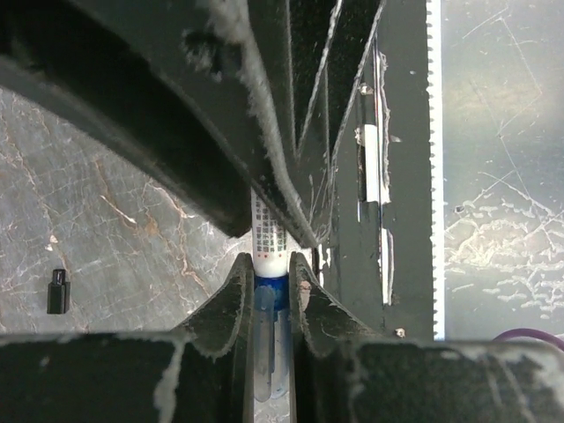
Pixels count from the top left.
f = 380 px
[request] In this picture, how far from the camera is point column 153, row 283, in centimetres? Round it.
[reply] 31
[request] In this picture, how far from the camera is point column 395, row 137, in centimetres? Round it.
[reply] 35
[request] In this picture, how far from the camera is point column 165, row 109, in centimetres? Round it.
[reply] 7
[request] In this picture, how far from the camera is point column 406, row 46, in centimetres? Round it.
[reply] 35
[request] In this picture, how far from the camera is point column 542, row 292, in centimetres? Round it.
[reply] 40
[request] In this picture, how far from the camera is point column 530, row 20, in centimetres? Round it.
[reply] 38
